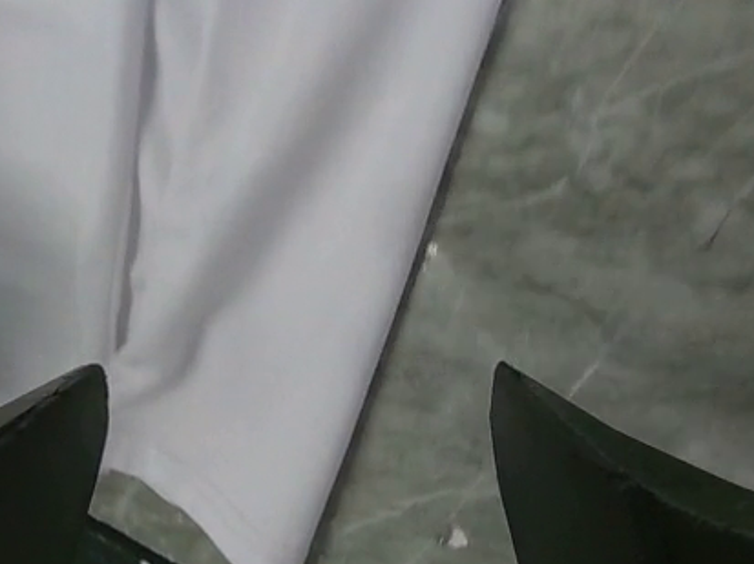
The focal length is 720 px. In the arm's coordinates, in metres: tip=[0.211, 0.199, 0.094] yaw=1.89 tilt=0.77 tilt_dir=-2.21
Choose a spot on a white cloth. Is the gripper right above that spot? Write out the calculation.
White cloth: at (203, 66)
Going straight down, the gripper lands at: (437, 294)
Error right in the image ~ -0.082 m
Error up in the image ~ 0.067 m
Image right, in the arm's axes = (cos(yaw), sin(yaw)) = (cos(1.89), sin(1.89)) = (-0.314, 0.949)
Image up, in the arm's axes = (-sin(yaw), cos(yaw)) = (-0.949, -0.314)
Move = error right * image right + error up * image up = -0.082 * (-0.314, 0.949) + 0.067 * (-0.949, -0.314) = (-0.038, -0.099) m
Target = tip + move = (0.211, 0.199) + (-0.038, -0.099) = (0.173, 0.100) m
Length of the move = sqrt((-0.038)**2 + (-0.099)**2) = 0.106 m
Lined up (within 0.02 m)? 0.106 >= 0.02, so no
